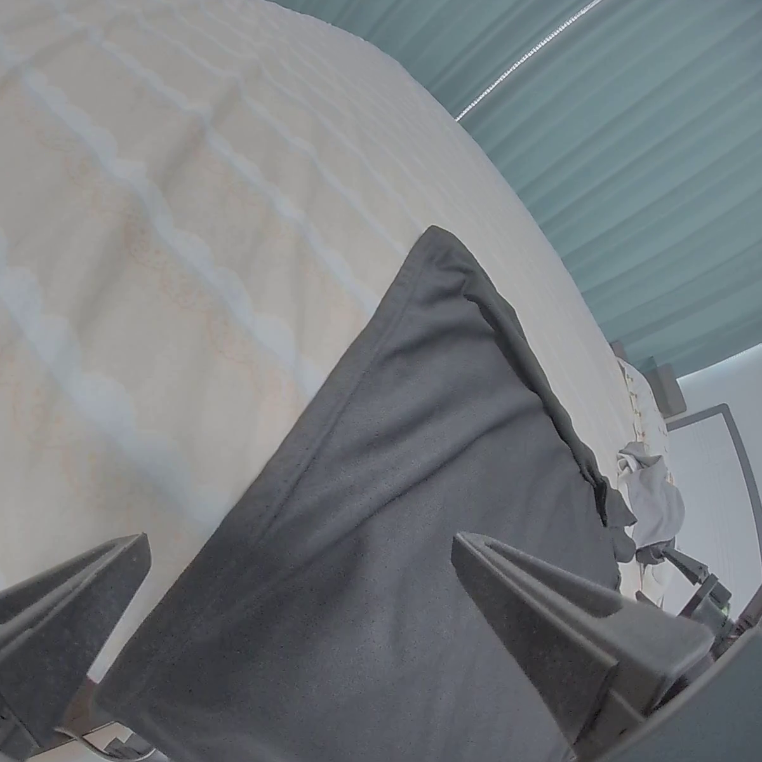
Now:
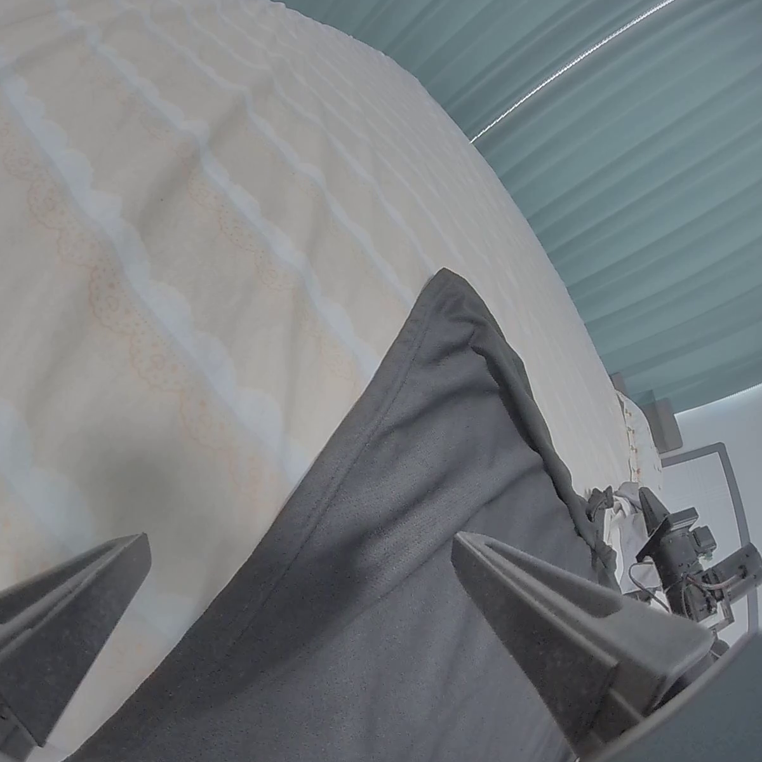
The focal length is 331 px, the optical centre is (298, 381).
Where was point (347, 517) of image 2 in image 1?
[360, 425]
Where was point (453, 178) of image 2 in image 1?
[438, 150]
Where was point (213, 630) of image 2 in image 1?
[246, 521]
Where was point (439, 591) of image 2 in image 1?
[452, 505]
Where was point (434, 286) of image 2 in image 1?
[424, 241]
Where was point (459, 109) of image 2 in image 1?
[443, 88]
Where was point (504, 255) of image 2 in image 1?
[492, 220]
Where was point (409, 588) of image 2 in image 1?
[424, 498]
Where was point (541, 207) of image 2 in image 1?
[530, 179]
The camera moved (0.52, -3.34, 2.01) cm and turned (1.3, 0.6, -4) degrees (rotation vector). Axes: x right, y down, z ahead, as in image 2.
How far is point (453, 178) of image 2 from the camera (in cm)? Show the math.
Match in image 1: (438, 150)
Lens distortion: too large to triangulate
Depth by eye ≈ 47.7 cm
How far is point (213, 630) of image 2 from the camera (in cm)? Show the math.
Match in image 1: (246, 521)
Lens distortion: too large to triangulate
Depth by eye ≈ 9.8 cm
